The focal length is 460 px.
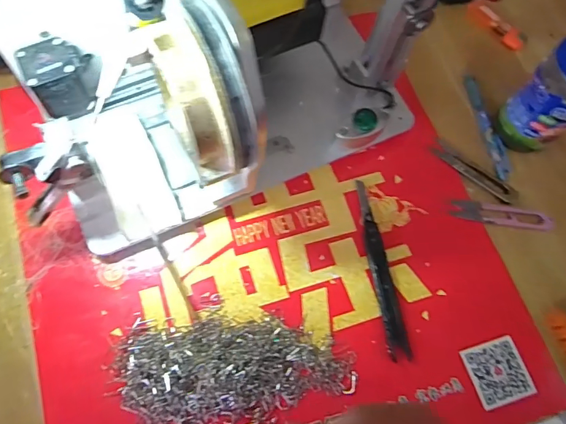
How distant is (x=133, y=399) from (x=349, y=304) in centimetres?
20.9

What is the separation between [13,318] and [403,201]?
389 millimetres

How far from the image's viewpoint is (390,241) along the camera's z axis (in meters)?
0.461

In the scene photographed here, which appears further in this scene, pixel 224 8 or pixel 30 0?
pixel 30 0

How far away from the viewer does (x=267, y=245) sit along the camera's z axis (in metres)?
0.445

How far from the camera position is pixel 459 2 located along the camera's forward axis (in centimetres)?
56.8

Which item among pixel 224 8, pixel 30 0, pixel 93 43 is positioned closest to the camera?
pixel 224 8

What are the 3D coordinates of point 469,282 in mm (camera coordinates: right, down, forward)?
(179, 68, 454)

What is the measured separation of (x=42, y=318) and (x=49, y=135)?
0.175m

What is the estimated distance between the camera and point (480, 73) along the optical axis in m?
0.552

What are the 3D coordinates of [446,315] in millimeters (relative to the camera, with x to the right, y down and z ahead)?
(152, 97, 438)

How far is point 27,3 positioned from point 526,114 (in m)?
0.463

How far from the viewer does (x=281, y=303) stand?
1.401 feet

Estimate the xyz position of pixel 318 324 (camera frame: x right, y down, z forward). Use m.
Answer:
(0.032, 0.103, 0.423)

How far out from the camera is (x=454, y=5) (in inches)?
22.33

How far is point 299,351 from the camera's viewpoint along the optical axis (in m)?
0.410

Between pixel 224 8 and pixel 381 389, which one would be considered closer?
pixel 224 8

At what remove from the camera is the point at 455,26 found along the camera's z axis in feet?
1.848

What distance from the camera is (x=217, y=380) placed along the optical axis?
1.264 ft

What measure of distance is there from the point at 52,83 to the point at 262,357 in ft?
0.959

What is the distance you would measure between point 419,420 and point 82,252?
35.5 centimetres

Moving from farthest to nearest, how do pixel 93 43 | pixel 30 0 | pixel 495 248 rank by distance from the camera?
1. pixel 495 248
2. pixel 93 43
3. pixel 30 0

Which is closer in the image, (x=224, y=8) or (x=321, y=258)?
(x=224, y=8)
